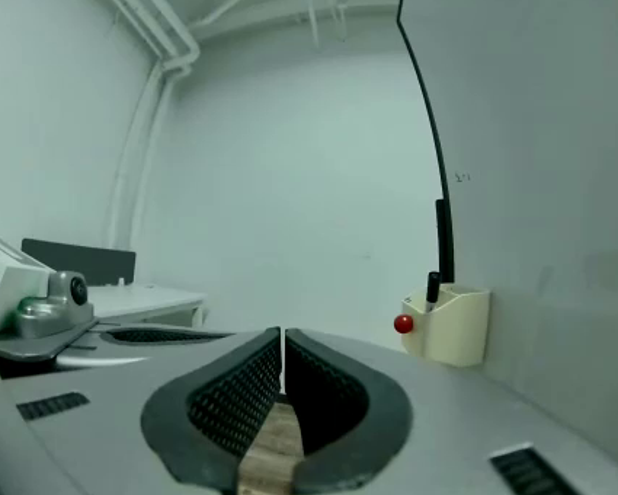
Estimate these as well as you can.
- Could you estimate how far pixel (202, 104) is from the camera? [feet]
- 5.7 feet
- Depth of the box at (458, 325) from the viewer? [feet]
- 1.0 feet
- Can you tell how far pixel (282, 242) is from the camera? [feet]
- 5.2 feet
- Measure the box at (458, 325) to pixel (282, 242), straight line. [feet]
- 4.4 feet
